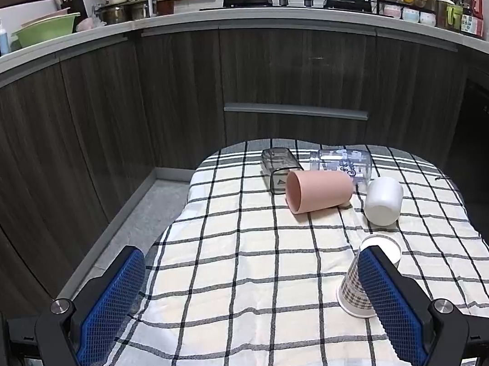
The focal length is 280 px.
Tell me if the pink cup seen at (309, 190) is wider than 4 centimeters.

yes

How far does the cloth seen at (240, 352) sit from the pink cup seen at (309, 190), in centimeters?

27 centimeters

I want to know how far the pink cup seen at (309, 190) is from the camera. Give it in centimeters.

44 centimeters

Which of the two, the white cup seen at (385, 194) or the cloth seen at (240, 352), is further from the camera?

the white cup

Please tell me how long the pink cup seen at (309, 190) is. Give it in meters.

0.12 meters

